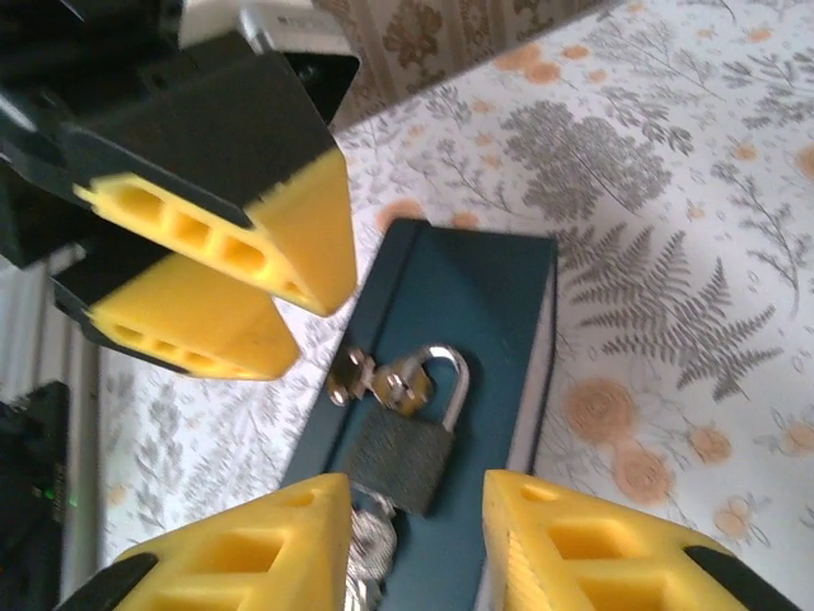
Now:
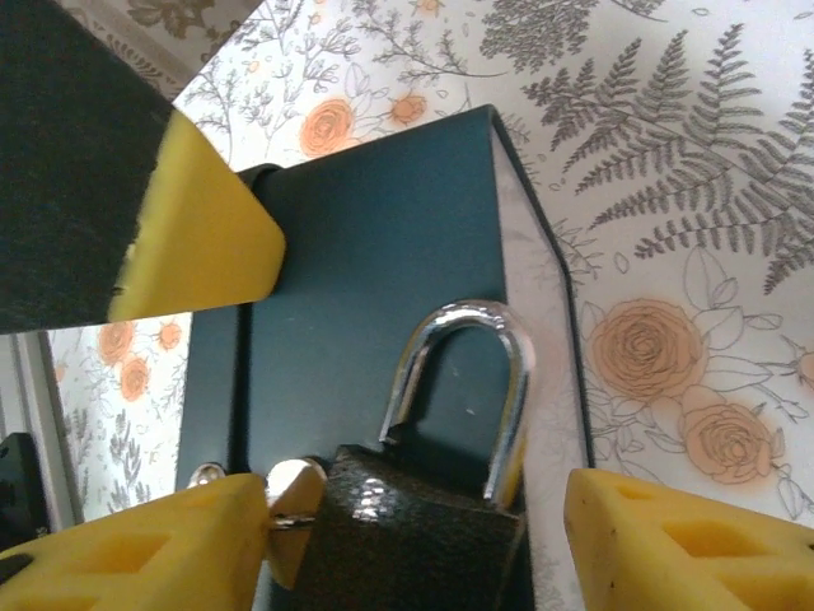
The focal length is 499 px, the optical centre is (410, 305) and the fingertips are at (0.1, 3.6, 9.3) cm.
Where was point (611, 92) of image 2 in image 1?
[602, 248]
